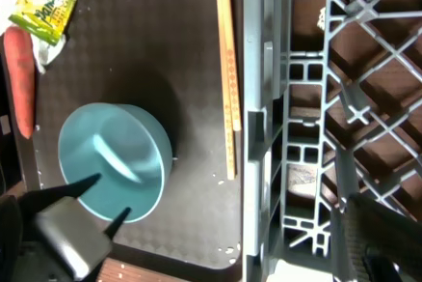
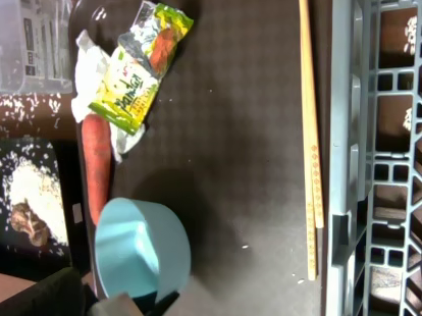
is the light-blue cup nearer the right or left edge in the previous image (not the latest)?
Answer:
Left
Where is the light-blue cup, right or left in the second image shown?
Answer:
Left
